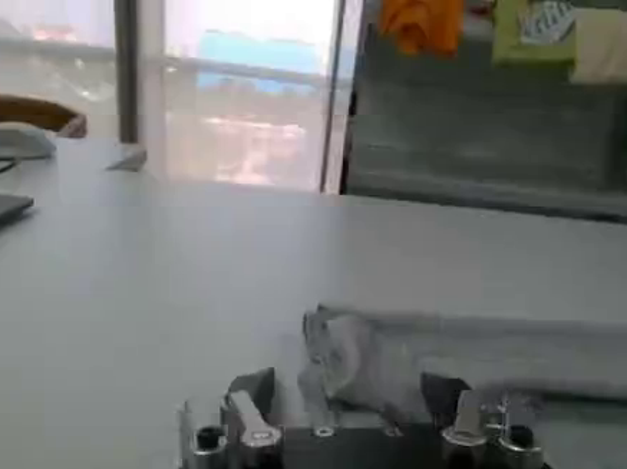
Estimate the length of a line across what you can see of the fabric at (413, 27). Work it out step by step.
True size: about 17.8 cm
Edge pixels: (379, 27), (459, 27)
Size in the image = 459 - 379 = 80 px
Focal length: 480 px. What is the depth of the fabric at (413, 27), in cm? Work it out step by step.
Distance from the camera = focal length * true size / size in the image = 480 * 17.8 / 80 = 106.8 cm
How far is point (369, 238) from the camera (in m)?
0.461
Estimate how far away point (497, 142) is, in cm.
151.9
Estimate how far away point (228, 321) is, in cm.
27.7
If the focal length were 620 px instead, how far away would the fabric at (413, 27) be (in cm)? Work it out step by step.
Distance from the camera = focal length * true size / size in the image = 620 * 17.8 / 80 = 137.9 cm
